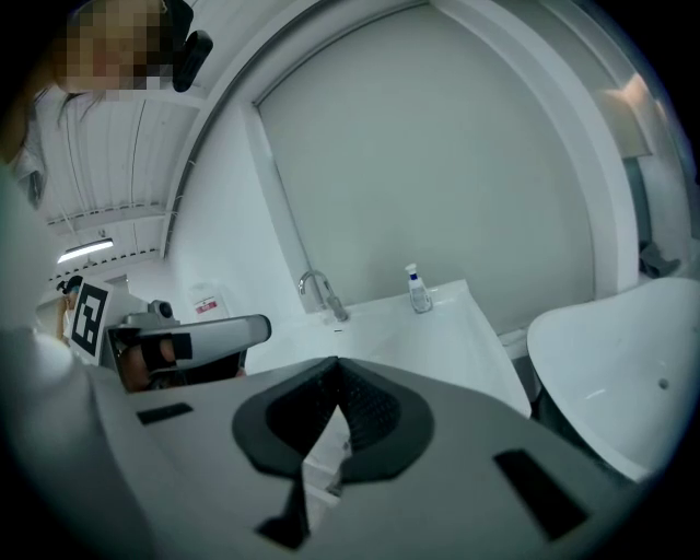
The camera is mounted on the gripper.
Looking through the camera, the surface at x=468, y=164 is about 0.499 m away.
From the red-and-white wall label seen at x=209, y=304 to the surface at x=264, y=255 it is 0.857 m.
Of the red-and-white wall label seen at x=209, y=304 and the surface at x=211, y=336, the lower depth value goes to the surface at x=211, y=336.
